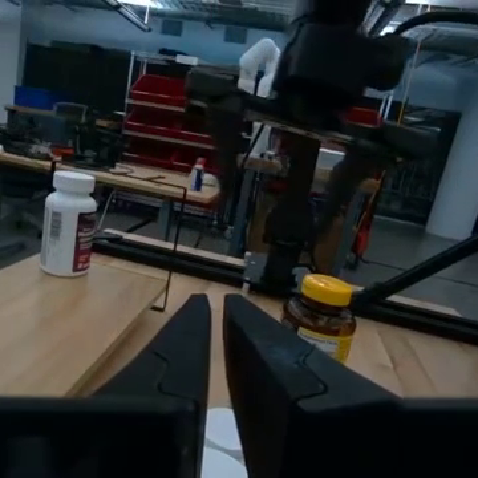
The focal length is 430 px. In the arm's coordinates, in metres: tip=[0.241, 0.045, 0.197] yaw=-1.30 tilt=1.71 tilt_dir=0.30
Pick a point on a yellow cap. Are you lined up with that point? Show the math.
Yellow cap: at (327, 290)
Where the gripper would land, going straight down: below the image
Offset right in the image ≈ 0.138 m
Offset up in the image ≈ 0.287 m
Image right, in the arm's axes = (cos(yaw), sin(yaw)) = (cos(-1.30), sin(-1.30)) = (0.267, -0.964)
Image up, in the arm's axes = (-sin(yaw), cos(yaw)) = (0.964, 0.267)
Move = offset right · image right + offset up · image up = 0.138 · (0.267, -0.964) + 0.287 · (0.964, 0.267) = (0.314, -0.056) m
Goal = tip + move = (0.241, 0.045) + (0.314, -0.056) = (0.555, -0.011) m
Distance to move = √(0.314² + (-0.056)²) = 0.319 m
Lined up (within 0.02 m)? 0.319 ≥ 0.02, so no
